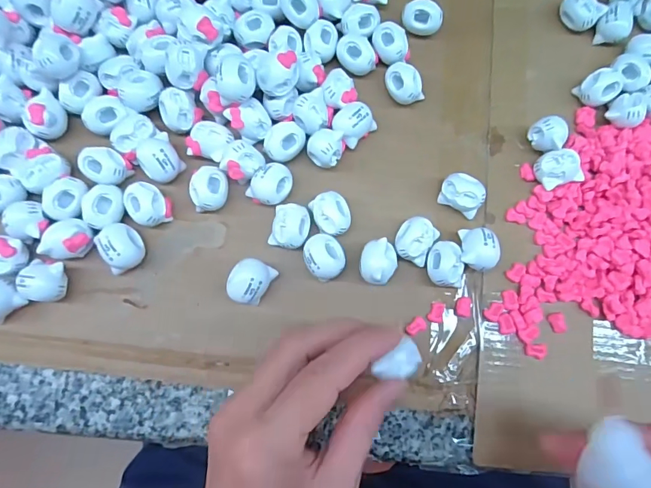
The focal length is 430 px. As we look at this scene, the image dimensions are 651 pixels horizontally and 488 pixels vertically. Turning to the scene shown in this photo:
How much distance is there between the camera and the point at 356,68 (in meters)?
0.272

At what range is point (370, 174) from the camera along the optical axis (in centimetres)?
27.0

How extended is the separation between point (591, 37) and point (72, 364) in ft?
1.278

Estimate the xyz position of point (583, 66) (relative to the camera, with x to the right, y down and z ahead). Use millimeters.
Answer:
(176, -122, 282)

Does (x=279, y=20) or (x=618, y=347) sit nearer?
(x=618, y=347)

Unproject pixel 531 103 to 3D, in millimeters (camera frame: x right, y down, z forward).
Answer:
(136, -93, 275)

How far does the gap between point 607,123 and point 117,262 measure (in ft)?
1.014

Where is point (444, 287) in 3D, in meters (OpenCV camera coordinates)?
(0.072, 0.026, 0.253)

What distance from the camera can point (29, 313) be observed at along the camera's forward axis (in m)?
0.255

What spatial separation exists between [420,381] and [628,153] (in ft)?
0.629

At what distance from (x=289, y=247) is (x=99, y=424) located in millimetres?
146

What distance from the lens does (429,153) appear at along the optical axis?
10.64 inches

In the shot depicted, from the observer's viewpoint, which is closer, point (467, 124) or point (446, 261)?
point (446, 261)

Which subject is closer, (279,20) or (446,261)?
(446,261)

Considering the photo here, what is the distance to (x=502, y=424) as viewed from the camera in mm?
234

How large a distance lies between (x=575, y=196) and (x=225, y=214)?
214 millimetres

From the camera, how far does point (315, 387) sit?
6.75 inches

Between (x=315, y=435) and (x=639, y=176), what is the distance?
24.0cm

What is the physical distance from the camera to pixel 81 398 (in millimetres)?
254

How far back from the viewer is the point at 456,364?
0.806 ft

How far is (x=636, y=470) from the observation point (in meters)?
0.145
